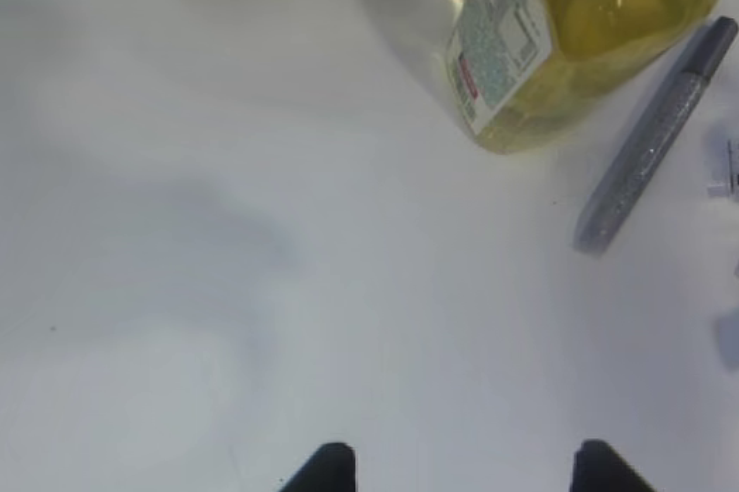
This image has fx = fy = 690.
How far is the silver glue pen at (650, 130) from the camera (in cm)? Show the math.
Actual span ~ 2.0 cm
Edge pixels: (636, 122), (671, 144)
Apparent span = sqrt((671 - 636)**2 + (144 - 122)**2) = 41 px
Depth = focal length * actual span / apparent span = 690 * 2.0 / 41 = 33.7 cm
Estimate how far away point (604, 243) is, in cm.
32.6
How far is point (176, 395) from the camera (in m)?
0.296
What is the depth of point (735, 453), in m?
0.338
